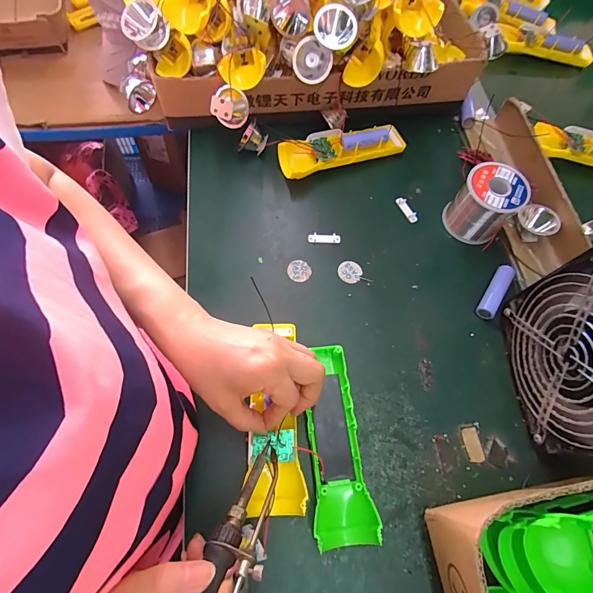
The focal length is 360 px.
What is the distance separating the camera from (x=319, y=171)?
1.464ft

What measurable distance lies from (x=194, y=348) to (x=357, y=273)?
8.29 inches

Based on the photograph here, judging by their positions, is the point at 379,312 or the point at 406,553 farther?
the point at 379,312

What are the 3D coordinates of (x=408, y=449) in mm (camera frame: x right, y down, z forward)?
(103, 140, 326)

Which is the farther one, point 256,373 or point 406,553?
point 406,553

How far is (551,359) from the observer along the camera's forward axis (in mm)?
306

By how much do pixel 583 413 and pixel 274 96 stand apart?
45.2 centimetres

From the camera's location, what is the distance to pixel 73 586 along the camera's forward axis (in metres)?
0.158

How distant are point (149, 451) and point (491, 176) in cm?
41.0

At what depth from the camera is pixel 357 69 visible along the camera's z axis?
42.3cm

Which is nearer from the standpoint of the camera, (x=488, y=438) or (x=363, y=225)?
(x=488, y=438)

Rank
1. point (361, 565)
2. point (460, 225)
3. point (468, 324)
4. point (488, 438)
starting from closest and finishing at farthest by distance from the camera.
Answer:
point (361, 565), point (488, 438), point (468, 324), point (460, 225)

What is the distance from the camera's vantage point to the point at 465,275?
15.90 inches

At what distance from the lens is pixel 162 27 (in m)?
0.408

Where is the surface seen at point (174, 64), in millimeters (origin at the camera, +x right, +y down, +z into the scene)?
(-152, -289, 443)

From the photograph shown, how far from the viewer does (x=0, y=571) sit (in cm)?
11.8

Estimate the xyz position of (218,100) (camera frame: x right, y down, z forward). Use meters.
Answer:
(-0.088, -0.220, 0.399)

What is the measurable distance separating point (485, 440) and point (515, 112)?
409 millimetres

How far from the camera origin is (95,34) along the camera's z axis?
82.7cm

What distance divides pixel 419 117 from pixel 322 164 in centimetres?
18.1

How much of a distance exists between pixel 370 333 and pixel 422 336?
55mm

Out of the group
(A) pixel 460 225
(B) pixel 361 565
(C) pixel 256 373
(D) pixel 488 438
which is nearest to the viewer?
(C) pixel 256 373

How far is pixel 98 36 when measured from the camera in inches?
32.59
